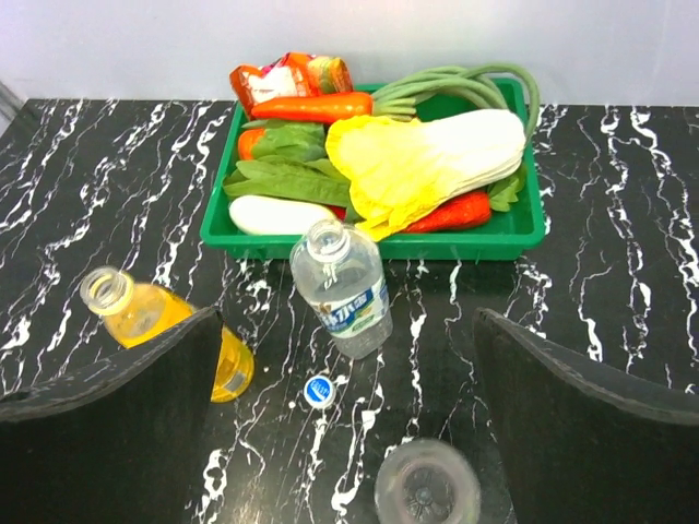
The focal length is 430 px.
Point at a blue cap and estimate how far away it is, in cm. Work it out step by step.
Location: (319, 390)
Edges: (308, 380), (331, 403)
Apparent size = √((331 − 308)² + (403 − 380)²) = 33 px
Physical size ≈ 3.3 cm
Distance = focal length × physical size / apparent size = 430 × 3.3 / 33 = 43.0 cm
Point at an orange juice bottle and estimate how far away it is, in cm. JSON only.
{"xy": [137, 310], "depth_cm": 29.6}
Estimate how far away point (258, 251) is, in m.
0.50
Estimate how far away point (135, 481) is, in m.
0.09
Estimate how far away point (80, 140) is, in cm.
68.1
